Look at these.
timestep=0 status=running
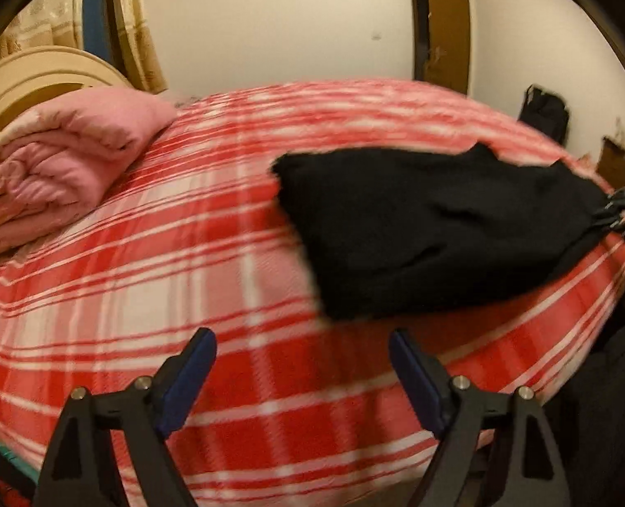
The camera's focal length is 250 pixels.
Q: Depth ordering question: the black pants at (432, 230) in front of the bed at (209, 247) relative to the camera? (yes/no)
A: yes
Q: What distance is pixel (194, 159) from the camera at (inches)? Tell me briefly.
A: Roughly 13.0 inches from the viewpoint.
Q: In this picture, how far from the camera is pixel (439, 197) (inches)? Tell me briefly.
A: Roughly 6.7 inches from the viewpoint.
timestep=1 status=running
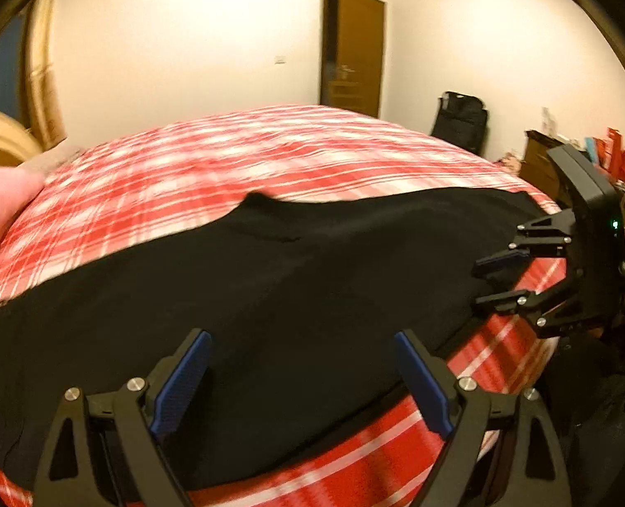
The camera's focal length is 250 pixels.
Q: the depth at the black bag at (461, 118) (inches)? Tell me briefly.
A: 70.2 inches, roughly.
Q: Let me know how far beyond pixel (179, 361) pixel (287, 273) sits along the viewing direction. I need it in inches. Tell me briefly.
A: 4.1 inches farther.
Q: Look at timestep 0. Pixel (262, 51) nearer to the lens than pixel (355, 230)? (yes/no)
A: no
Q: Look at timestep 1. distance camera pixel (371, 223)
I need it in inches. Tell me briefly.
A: Somewhere near 10.0 inches.
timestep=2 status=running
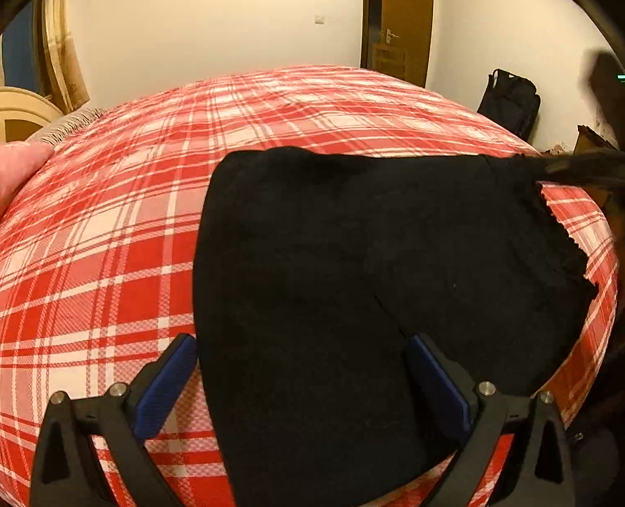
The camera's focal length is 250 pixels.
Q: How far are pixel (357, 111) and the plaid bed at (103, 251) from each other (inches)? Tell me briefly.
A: 17.5 inches or so.
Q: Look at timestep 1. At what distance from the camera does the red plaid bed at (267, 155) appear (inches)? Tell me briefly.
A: Maybe 19.4 inches.
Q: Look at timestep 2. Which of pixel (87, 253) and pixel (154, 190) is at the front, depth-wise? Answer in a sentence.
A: The nearer one is pixel (87, 253).
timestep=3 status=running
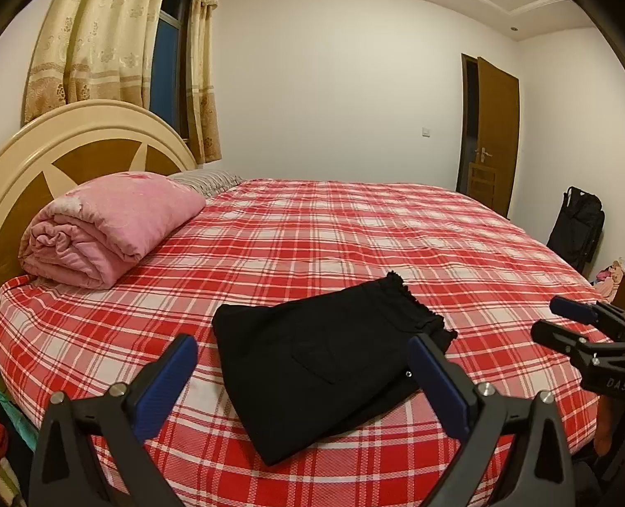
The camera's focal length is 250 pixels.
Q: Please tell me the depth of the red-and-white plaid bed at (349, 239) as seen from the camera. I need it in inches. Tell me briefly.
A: Estimated at 27.2 inches.
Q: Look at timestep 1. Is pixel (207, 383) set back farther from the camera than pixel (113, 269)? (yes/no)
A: no
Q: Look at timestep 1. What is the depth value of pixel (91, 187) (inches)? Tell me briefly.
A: 15.2 inches, roughly.
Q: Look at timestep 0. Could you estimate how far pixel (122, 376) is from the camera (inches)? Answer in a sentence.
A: I'd estimate 4.6 inches.
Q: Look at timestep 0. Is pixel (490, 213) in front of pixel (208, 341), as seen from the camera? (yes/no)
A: no
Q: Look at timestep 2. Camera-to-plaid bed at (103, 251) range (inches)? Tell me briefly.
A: Depth: 6.3 inches.
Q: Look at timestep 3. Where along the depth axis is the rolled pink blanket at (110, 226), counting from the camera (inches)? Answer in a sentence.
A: The rolled pink blanket at (110, 226) sits about 15.5 inches away.
